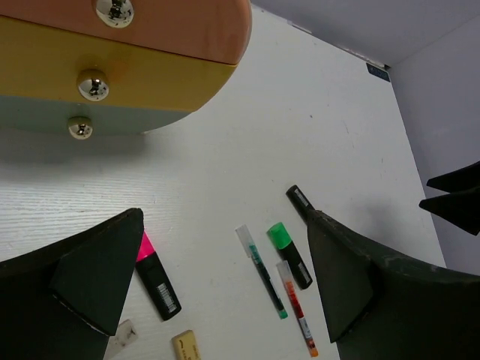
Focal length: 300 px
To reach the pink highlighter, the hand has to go left.
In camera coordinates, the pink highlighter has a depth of 0.320 m.
